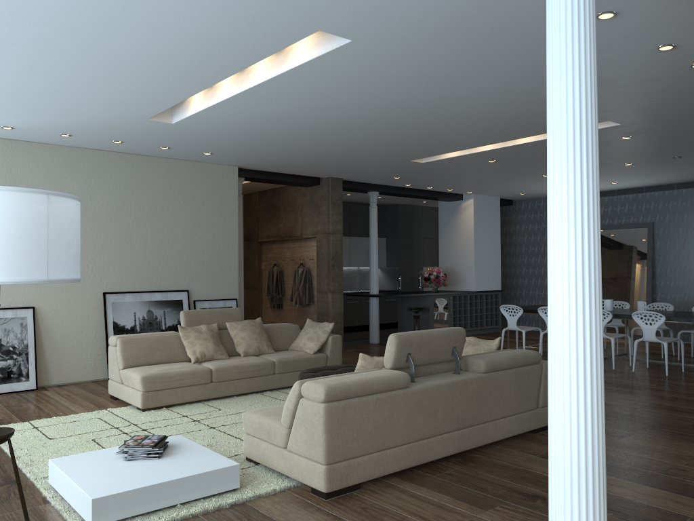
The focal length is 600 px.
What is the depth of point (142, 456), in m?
4.032
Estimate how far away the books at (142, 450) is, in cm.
403.7
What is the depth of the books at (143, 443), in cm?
403.9
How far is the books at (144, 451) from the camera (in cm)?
403.9
